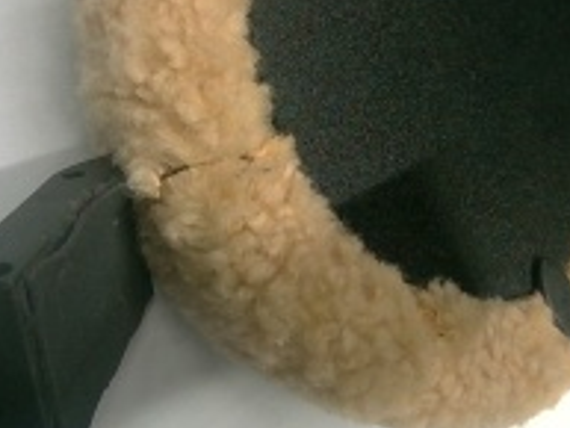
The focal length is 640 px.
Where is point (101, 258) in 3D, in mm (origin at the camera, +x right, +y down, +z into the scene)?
(-22, 5, 79)

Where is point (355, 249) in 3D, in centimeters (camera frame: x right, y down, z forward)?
(1.1, 0.5, 9.5)

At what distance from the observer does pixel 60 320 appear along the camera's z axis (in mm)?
70

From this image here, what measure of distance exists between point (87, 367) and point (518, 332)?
7.7 centimetres

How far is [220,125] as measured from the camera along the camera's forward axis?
0.274 ft

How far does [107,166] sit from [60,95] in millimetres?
24

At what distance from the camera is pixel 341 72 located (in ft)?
0.330

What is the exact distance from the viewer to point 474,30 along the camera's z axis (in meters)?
0.119

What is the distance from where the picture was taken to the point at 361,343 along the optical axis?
0.320 feet

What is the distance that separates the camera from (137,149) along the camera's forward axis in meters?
0.085

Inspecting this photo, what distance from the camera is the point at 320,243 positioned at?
8.7 cm

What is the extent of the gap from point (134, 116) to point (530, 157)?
3.08 inches

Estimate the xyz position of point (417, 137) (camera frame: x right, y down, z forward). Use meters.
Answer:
(0.023, -0.013, 0.111)

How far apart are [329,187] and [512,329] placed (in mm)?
49

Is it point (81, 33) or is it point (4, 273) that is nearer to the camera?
point (4, 273)

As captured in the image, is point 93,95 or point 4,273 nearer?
point 4,273

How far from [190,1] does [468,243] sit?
63 millimetres

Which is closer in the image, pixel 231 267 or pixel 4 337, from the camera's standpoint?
pixel 4 337

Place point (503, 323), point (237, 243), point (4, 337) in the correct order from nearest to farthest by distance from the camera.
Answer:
1. point (4, 337)
2. point (237, 243)
3. point (503, 323)

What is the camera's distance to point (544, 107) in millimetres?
128

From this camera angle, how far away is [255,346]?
9.3cm

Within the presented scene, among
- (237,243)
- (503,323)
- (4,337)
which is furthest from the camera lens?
(503,323)
